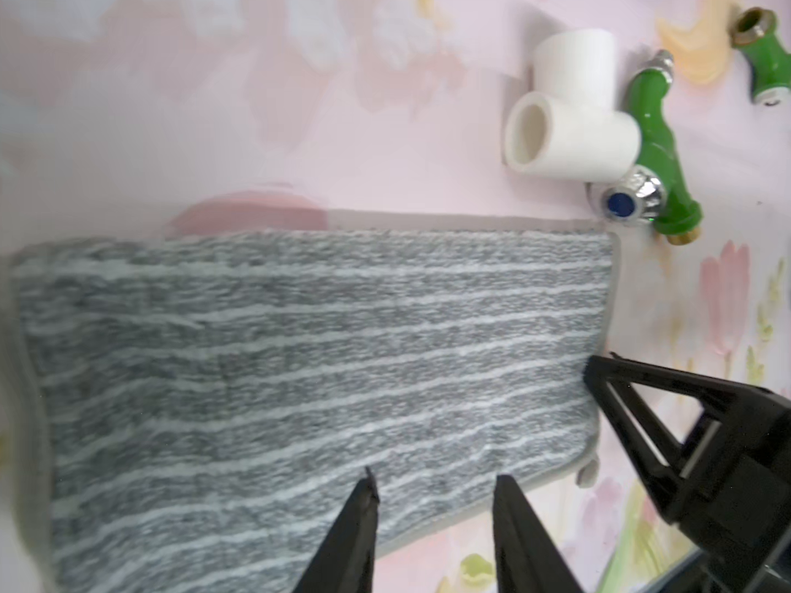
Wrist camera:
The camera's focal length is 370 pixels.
If the hand keeps moving straight where it points, how far until the fingertips are level with the dishcloth seen at (286, 376)? No need to be exact.

4 cm.

Give the horizontal offset in the image from the fingertips to the dishcloth seen at (286, 376). No need to be exact.

Left 5 cm.

